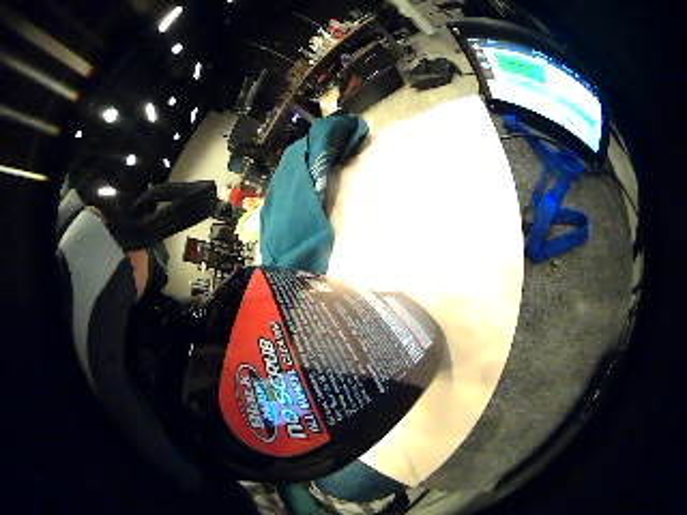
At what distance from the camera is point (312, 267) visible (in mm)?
214

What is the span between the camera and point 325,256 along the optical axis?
0.695 feet

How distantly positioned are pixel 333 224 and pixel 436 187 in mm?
142

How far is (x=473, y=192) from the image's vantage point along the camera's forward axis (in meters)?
0.10

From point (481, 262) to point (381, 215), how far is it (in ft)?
0.35

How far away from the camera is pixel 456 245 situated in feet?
0.36

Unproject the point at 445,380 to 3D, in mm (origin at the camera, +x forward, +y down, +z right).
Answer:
(85, 99, 72)

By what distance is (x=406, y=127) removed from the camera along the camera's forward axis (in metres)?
0.17

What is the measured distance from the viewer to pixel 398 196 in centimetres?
15.9

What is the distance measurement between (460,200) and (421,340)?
0.11 m

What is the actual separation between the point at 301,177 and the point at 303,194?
0.03 m

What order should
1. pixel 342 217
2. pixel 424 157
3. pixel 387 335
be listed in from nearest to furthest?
pixel 387 335 → pixel 424 157 → pixel 342 217

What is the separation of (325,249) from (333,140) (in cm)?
14.7

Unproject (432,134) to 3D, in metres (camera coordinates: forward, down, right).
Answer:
(0.139, -0.124, 0.091)

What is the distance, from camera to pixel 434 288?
11.4 centimetres

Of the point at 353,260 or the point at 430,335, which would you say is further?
the point at 353,260

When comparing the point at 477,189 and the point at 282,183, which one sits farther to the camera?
the point at 282,183

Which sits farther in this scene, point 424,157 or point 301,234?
point 301,234

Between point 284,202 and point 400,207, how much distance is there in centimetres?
18.6

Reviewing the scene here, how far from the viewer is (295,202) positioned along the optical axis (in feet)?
0.74

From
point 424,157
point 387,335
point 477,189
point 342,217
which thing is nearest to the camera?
point 387,335

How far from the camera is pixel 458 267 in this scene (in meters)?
0.10

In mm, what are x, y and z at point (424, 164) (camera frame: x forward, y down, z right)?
(142, -85, 76)
